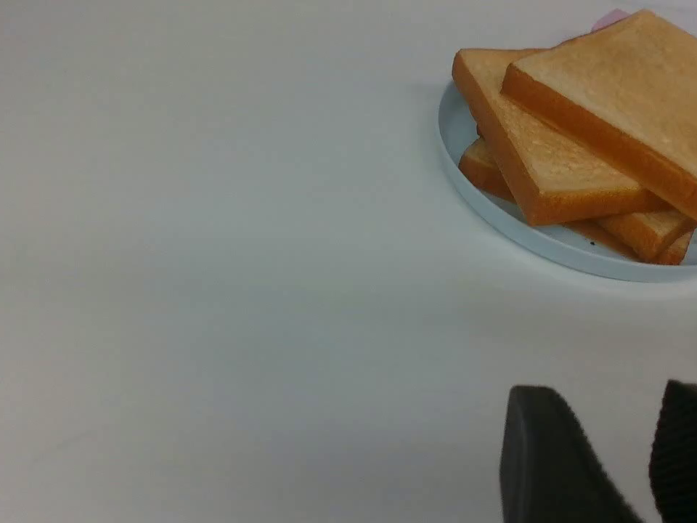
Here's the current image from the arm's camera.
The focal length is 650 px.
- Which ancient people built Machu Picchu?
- The Inca
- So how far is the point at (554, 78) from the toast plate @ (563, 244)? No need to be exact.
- About 8 centimetres apart.
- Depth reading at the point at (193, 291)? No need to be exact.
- About 27 centimetres.
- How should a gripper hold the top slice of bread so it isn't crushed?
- Gently, by its crust edges
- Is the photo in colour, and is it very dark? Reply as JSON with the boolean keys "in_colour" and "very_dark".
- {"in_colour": true, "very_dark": false}
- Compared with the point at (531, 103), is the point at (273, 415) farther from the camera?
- No
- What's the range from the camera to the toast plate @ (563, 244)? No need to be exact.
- It's 30 centimetres away.
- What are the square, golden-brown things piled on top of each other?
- Slices of toast
